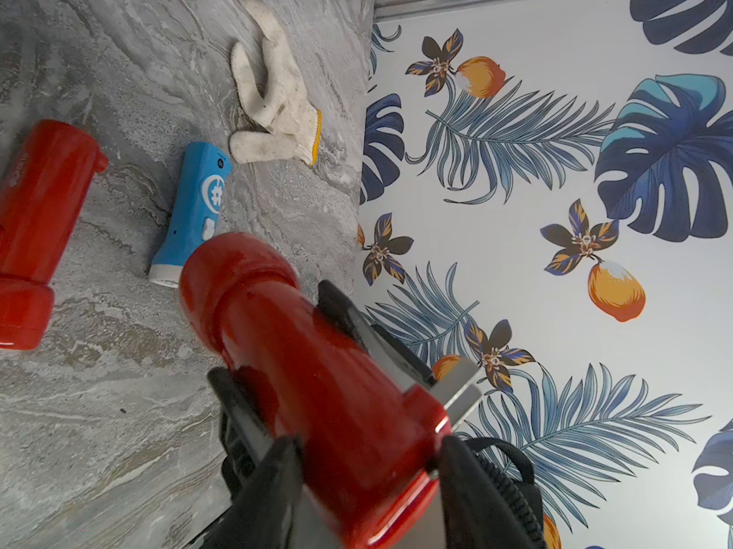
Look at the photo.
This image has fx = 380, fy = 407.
Prompt: Report fingertip-to-glove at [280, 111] range.
A) 1810 mm
B) 835 mm
C) 385 mm
D) 178 mm
Response: C

